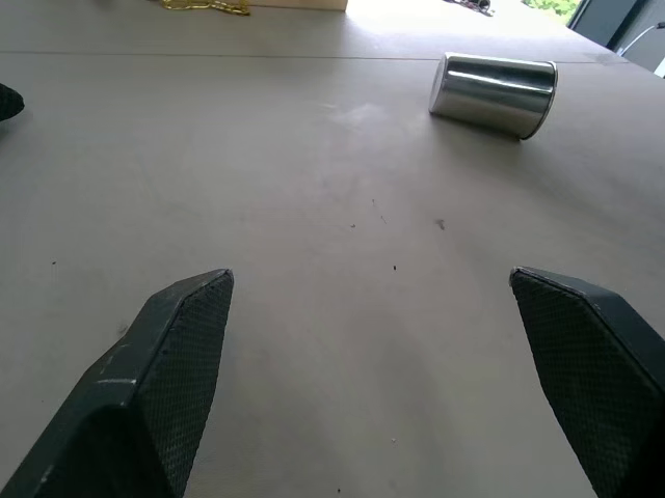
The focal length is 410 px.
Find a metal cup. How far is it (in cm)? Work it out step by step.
Pixel: (490, 92)
Edges: (484, 126), (501, 59)
Size in pixels = √((501 - 484)² + (126 - 59)²) = 69 px
True size ≈ 4.8 cm
Depth = focal length × true size / size in pixels = 410 × 4.8 / 69 = 28.5 cm
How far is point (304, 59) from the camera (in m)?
0.33
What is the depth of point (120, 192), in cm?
18.1
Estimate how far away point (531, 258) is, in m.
0.22
